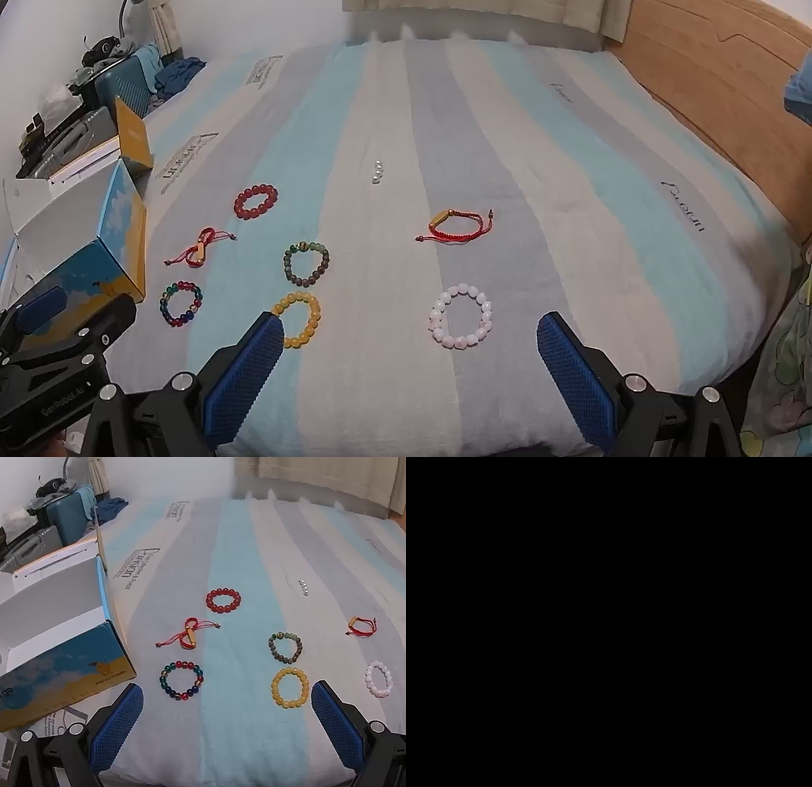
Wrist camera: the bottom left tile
What's farther from the viewpoint: point (73, 496) or the bed located at (296, 762)? Point (73, 496)
I'm trying to figure out if point (374, 564) or the teal suitcase located at (66, 518) is closer to the camera. Which? Point (374, 564)
farther from camera: point (119, 549) or point (387, 702)? Point (119, 549)
